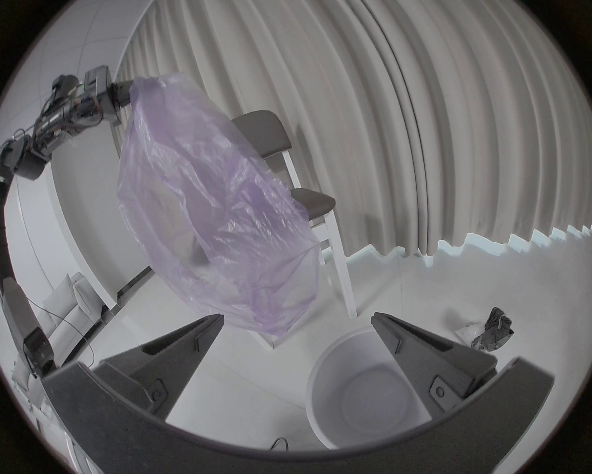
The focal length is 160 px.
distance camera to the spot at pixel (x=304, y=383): 0.374 m
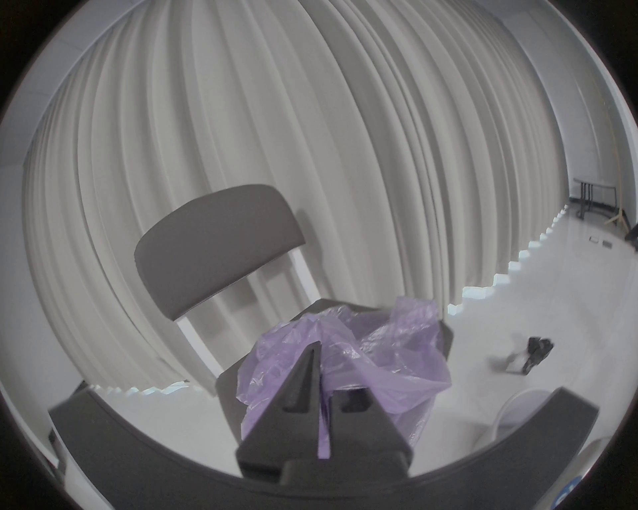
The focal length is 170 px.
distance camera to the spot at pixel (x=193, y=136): 0.443 m
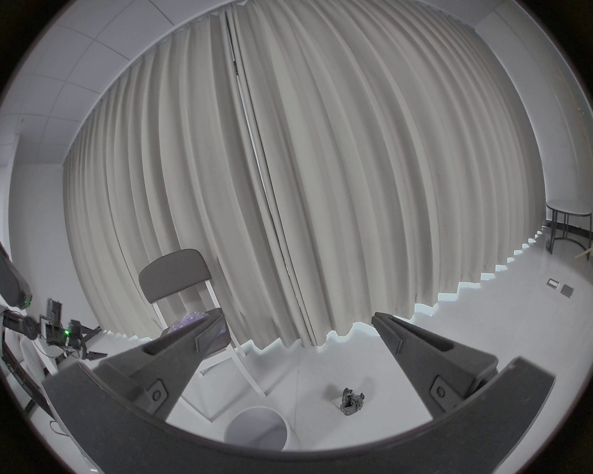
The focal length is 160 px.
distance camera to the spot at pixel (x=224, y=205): 0.826 m
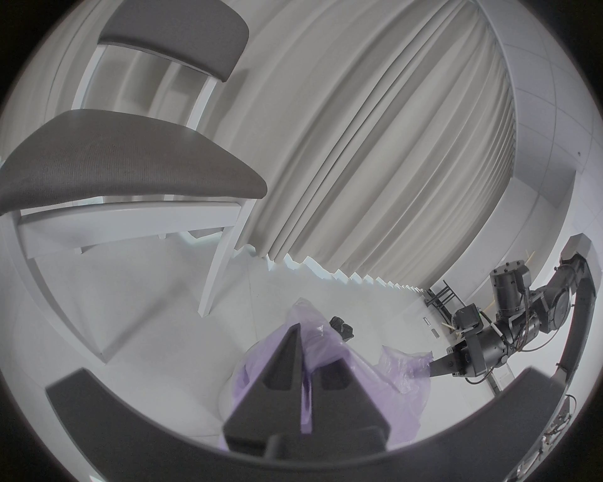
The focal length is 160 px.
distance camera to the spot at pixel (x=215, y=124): 0.460 m
